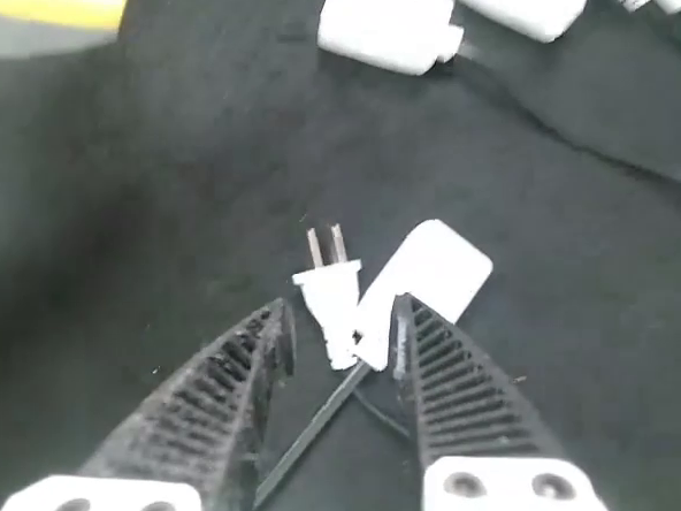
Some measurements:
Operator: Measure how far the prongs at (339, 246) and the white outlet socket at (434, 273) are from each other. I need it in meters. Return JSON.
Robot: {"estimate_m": 0.039}
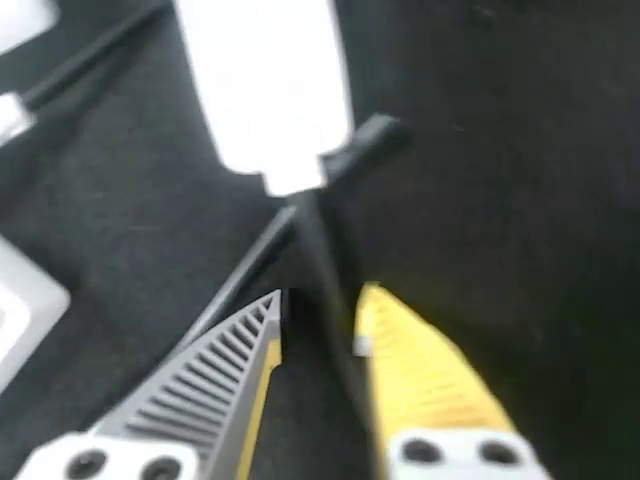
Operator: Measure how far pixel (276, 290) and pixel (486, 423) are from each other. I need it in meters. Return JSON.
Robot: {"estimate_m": 0.055}
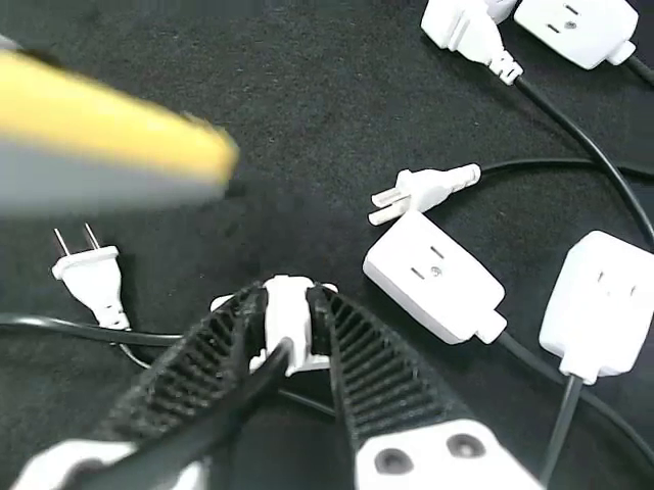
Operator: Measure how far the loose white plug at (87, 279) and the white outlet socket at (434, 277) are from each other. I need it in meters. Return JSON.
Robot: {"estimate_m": 0.138}
